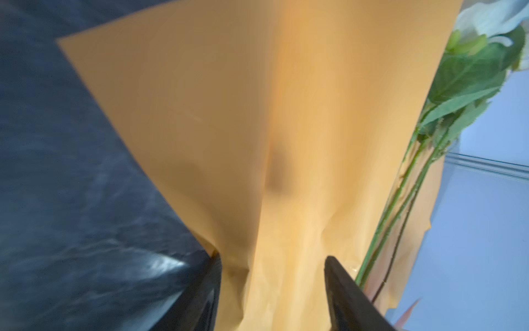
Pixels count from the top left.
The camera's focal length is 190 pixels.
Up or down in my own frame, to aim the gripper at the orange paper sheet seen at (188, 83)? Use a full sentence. In gripper coordinates, pointing straight at the orange paper sheet seen at (188, 83) requires the gripper to move up.
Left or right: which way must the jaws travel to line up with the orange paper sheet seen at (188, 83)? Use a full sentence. The orange paper sheet seen at (188, 83) lies to the gripper's left.
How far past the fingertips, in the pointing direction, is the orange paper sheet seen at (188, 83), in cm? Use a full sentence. Moving straight along its axis, the tool tip reaches the level of the orange paper sheet seen at (188, 83) after 1.3 centimetres.
